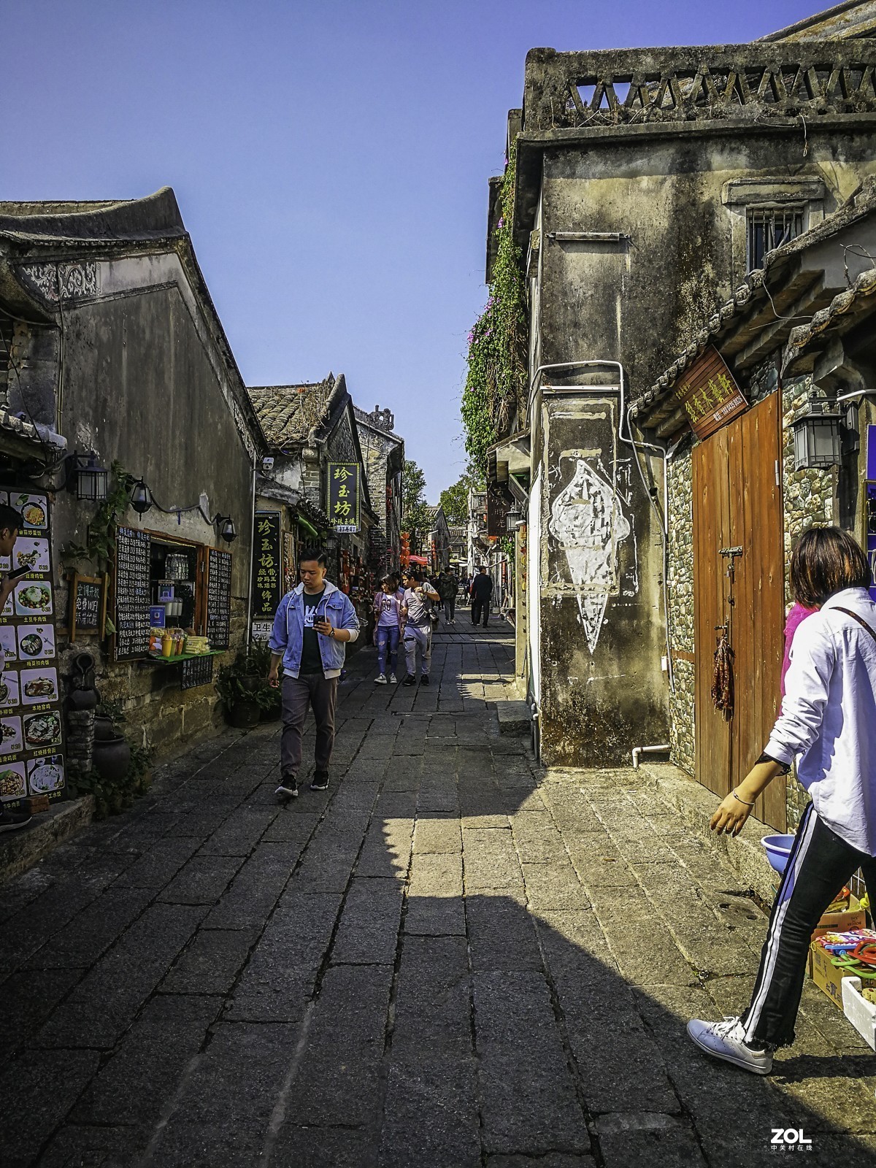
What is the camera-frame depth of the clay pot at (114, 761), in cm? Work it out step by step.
Edges: (117, 736), (117, 780)
Actual span across the view ≈ 33.8 cm
Apparent span = 780 − 736 = 44 px
Focal length ≈ 830 px
Depth = focal length × actual span ÷ apparent span = 830 × 33.8 ÷ 44 = 637.6 cm
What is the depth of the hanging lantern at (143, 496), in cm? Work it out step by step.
Edges: (141, 478), (141, 514)
Actual span across the view ≈ 32.6 cm
Apparent span = 514 − 478 = 36 px
Depth = focal length × actual span ÷ apparent span = 830 × 32.6 ÷ 36 = 751.6 cm
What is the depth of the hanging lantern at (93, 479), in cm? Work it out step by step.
Edges: (91, 451), (91, 500)
Actual span across the view ≈ 37.4 cm
Apparent span = 500 − 451 = 49 px
Depth = focal length × actual span ÷ apparent span = 830 × 37.4 ÷ 49 = 633.5 cm
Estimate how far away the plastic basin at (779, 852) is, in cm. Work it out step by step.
Edges: (781, 834), (781, 875)
Actual span across the view ≈ 18.2 cm
Apparent span = 875 − 834 = 41 px
Depth = focal length × actual span ÷ apparent span = 830 × 18.2 ÷ 41 = 368.4 cm
